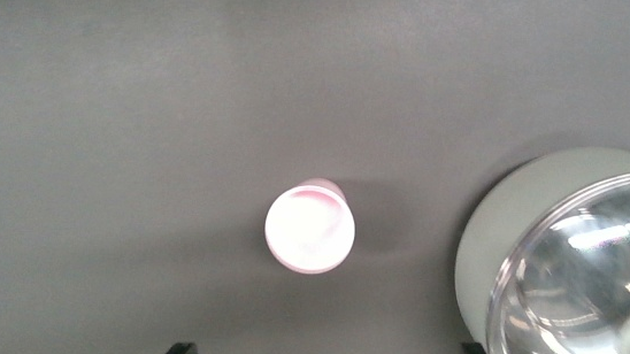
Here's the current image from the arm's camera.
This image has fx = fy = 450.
For a robot that picked up the pale pot seen at (496,235), which way would it carry it to reach the cup seen at (309,228), left or right in the frame?
Answer:
left
Would the cup seen at (309,228) turn out narrow enough for fingers spreading to 11 cm? Answer yes or no.
Answer:
yes
